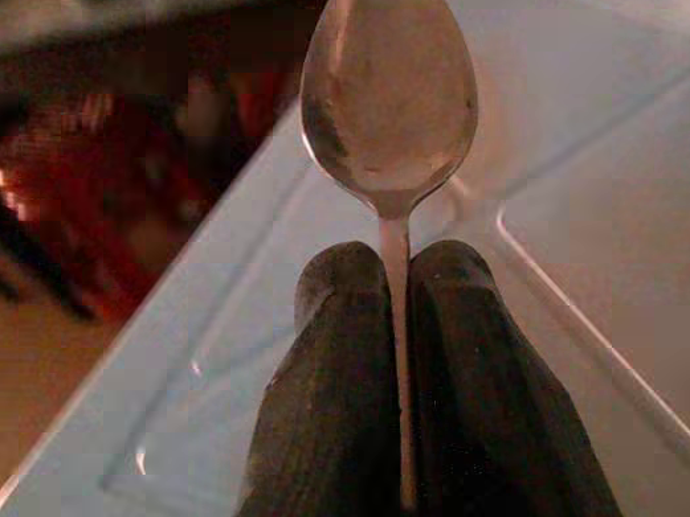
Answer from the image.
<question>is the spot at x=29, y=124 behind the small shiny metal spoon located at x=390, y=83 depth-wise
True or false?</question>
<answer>true</answer>
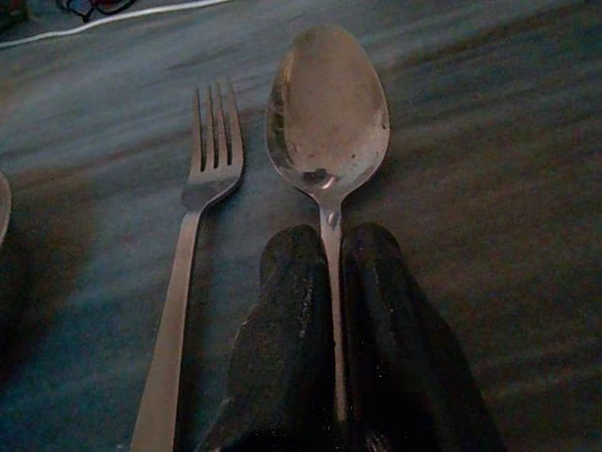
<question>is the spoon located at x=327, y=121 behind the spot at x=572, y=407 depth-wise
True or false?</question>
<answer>true</answer>
